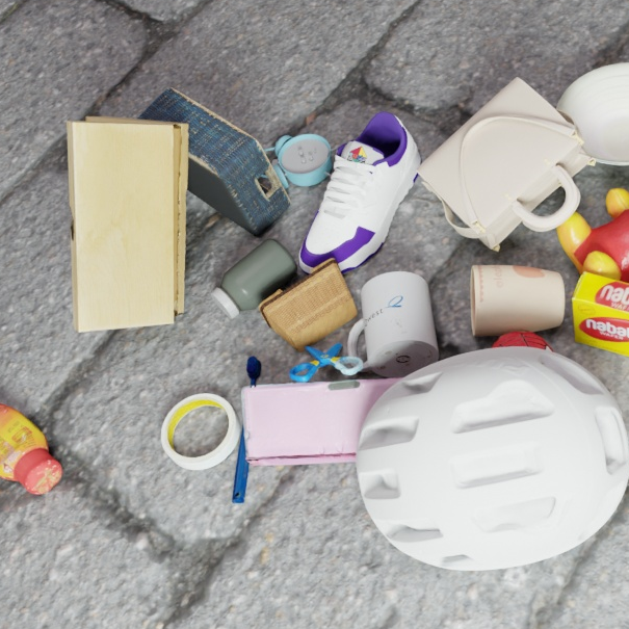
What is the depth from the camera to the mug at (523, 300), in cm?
113.0
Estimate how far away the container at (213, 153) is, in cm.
128.7
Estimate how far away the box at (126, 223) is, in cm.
118.6
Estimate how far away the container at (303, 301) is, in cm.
118.4
